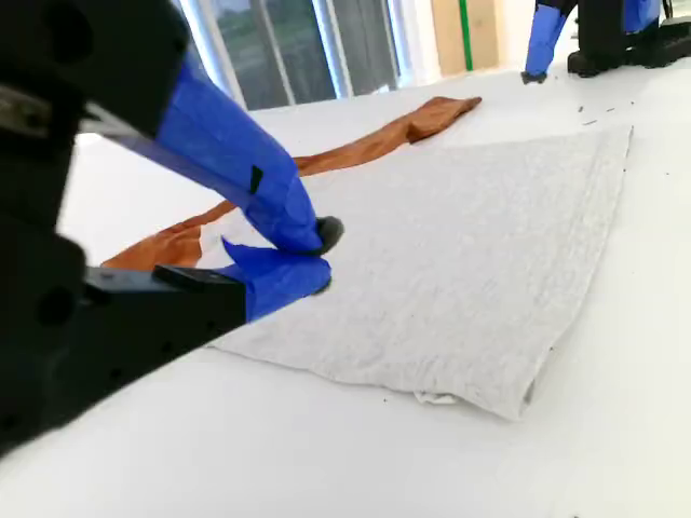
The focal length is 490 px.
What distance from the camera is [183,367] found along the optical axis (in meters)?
0.267

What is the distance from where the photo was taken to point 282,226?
113 millimetres

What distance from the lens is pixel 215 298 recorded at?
3.73 inches

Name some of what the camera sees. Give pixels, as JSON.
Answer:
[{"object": "sleeve", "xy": [367, 146]}]

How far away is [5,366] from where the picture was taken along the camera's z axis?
60 millimetres

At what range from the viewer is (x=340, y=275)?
0.298 meters

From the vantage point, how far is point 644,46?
1.557 feet

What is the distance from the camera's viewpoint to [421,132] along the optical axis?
484 millimetres
